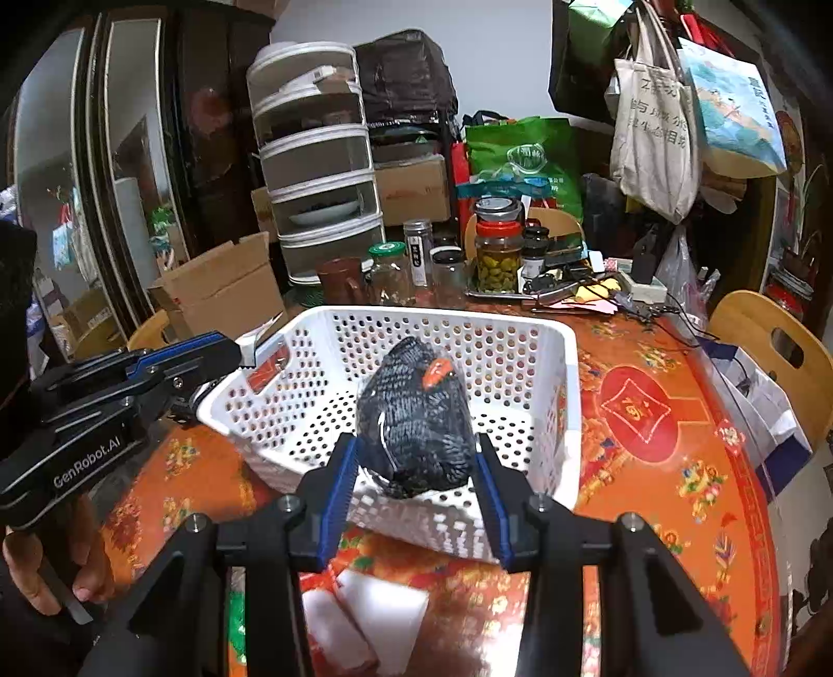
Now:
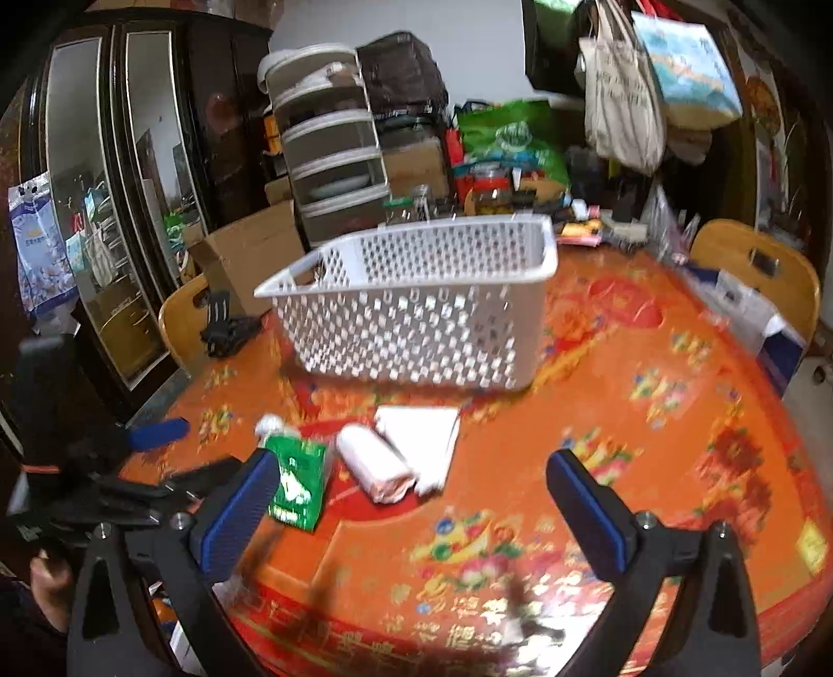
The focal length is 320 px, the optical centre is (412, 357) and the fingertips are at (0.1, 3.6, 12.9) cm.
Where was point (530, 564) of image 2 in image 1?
out of view
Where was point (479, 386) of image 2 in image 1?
[456, 553]
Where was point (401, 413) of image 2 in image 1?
[365, 584]
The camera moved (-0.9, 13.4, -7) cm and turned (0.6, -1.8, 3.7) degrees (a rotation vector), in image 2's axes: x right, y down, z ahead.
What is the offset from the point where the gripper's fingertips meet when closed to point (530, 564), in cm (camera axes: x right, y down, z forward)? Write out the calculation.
In image 1: out of view, so can't triangulate
Estimated depth ≈ 16.3 cm
Right of the camera ≈ 7.6 cm
Down from the camera ≈ 13.2 cm
Offset = (right, down, depth) - fingertips = (7.6, 13.2, 16.3) - (0.1, 3.6, 12.9) = (7.5, 9.6, 3.4) cm
Between the fingers? no
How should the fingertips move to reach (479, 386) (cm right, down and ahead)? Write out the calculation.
In image 1: (456, 553)
Lens distortion: too large to triangulate
Estimated depth ≈ 29.2 cm
Right of the camera ≈ 6.3 cm
Down from the camera ≈ 2.6 cm
Offset = (right, down, depth) - fingertips = (6.3, 2.6, 29.2) - (0.1, 3.6, 12.9) = (6.2, -1.0, 16.3) cm
Between the fingers? no
